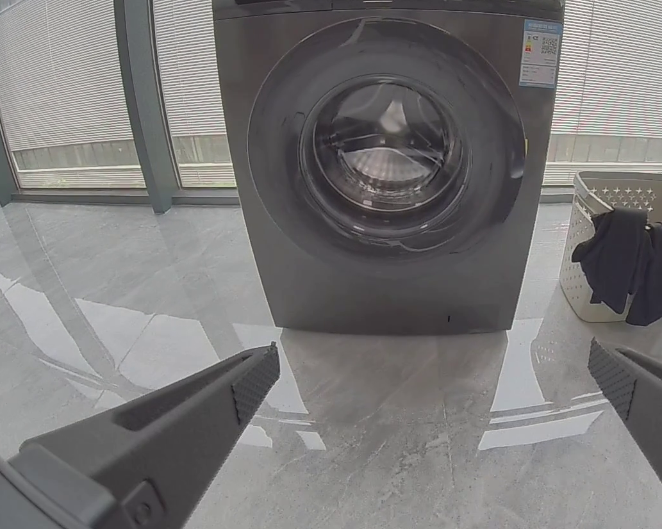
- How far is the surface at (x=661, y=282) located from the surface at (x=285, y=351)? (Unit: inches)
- Roughly 35.7in
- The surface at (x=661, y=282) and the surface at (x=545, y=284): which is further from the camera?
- The surface at (x=545, y=284)
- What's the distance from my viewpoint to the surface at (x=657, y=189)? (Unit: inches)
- Roughly 25.4in
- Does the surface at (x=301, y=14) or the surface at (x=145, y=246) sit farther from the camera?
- The surface at (x=145, y=246)
